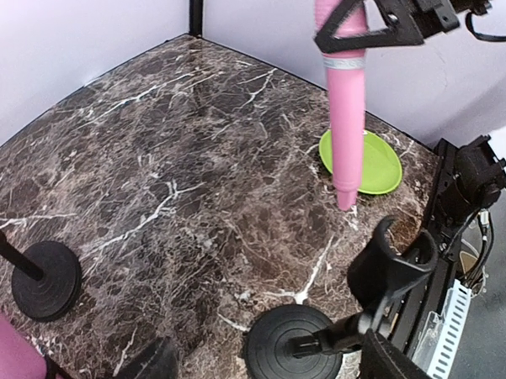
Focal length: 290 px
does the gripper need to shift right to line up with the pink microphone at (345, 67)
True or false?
true
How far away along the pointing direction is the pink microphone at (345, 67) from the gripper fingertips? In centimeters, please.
17.0 centimeters
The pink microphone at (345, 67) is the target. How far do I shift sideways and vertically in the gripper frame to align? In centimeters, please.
right by 6.3 centimeters, then up by 9.9 centimeters
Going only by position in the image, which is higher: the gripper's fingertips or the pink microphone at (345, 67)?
the pink microphone at (345, 67)
